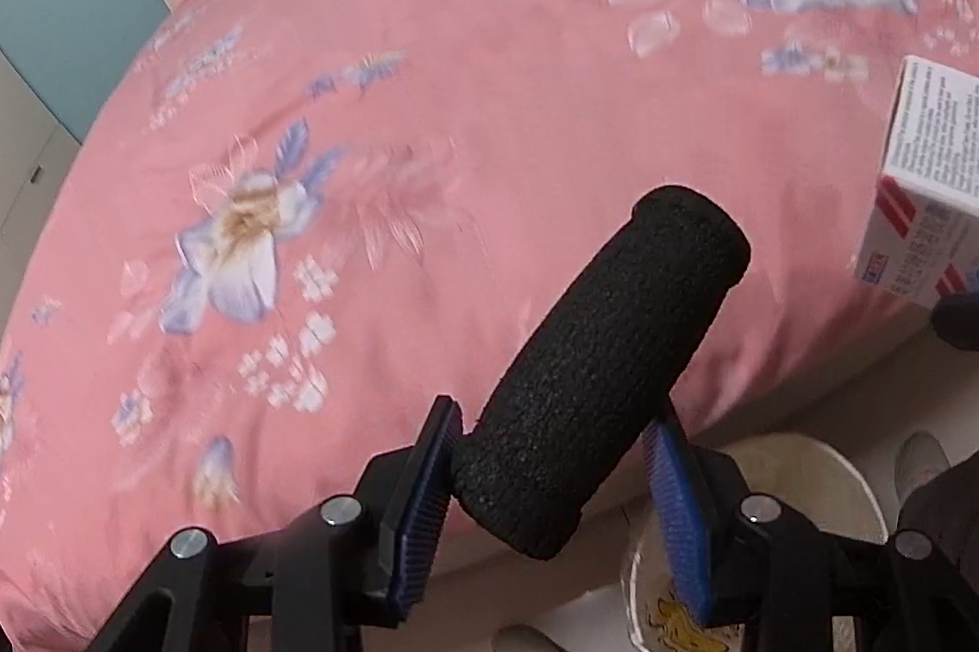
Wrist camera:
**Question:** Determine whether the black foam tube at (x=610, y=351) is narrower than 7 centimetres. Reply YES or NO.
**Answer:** YES.

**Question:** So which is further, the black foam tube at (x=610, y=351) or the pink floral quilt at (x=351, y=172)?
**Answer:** The pink floral quilt.

